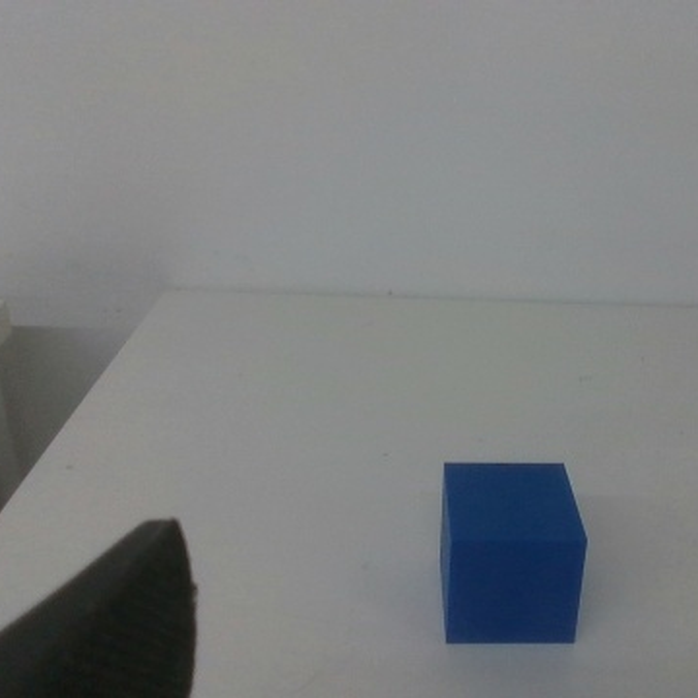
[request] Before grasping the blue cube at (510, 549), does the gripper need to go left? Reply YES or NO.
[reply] NO
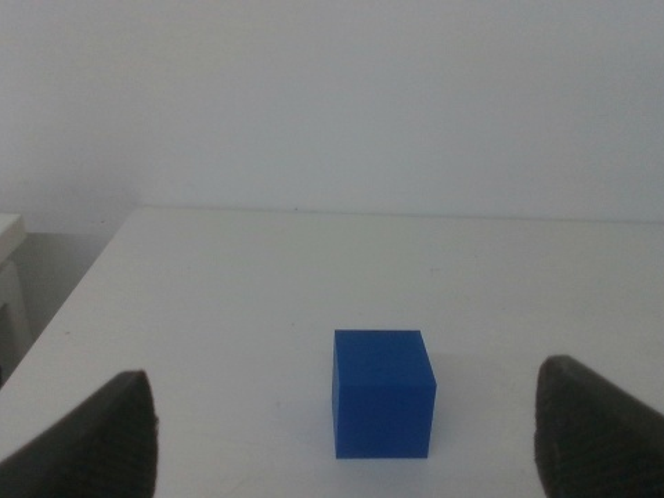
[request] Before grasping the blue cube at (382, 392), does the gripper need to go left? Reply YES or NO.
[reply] NO
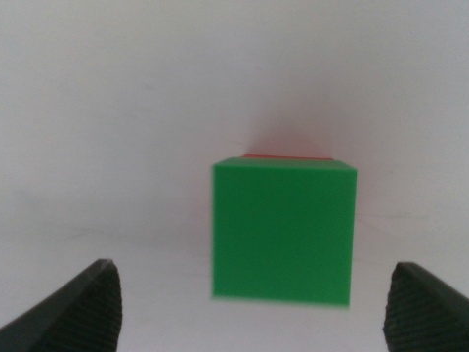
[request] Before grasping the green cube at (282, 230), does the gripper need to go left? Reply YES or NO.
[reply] NO
